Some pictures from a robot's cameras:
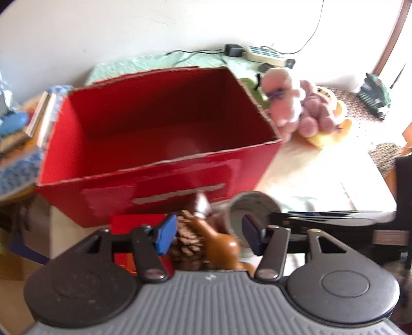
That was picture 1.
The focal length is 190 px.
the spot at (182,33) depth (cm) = 54.1
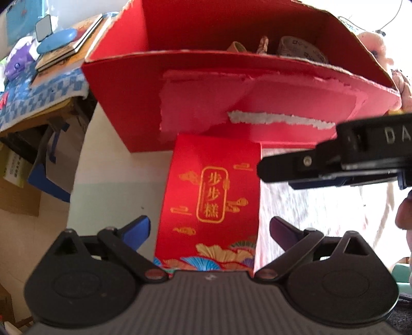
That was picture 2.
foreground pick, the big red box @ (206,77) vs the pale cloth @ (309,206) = big red box
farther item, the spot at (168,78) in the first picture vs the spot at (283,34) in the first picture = spot at (283,34) in the first picture
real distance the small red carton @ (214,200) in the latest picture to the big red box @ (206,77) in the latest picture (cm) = 9.3
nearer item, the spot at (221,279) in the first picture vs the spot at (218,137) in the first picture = spot at (221,279) in the first picture
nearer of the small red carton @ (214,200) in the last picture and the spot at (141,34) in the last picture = small red carton @ (214,200) in the last picture
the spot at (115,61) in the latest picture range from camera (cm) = 9.5
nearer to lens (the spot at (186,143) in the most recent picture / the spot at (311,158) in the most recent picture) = spot at (311,158) in the most recent picture
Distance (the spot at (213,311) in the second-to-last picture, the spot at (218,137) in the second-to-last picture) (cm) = 37.2
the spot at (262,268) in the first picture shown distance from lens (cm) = 6.3
